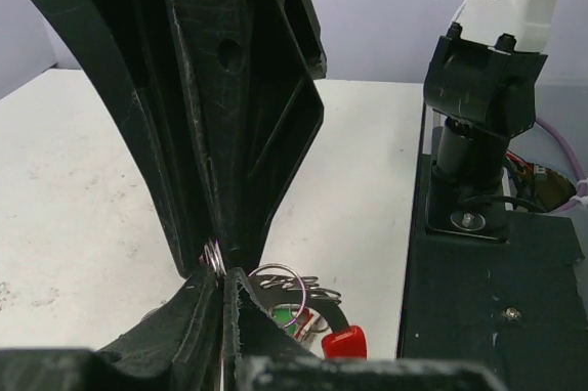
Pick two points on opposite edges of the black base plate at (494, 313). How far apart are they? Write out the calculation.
Physical span ≈ 15.0 cm
Edges: (399, 342), (579, 296)
Span in pixels = √((579 - 399)² + (342 - 296)²) = 186 px
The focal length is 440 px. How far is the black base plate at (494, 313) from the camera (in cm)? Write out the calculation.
Distance from the camera = focal length × physical span / span in pixels = 440 × 15.0 / 186 = 35.5 cm
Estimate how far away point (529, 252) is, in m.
0.385
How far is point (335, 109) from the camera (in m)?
0.623
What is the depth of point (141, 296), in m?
0.395
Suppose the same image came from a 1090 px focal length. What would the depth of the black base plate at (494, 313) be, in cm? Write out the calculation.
Distance from the camera = focal length × physical span / span in pixels = 1090 × 15.0 / 186 = 87.9 cm
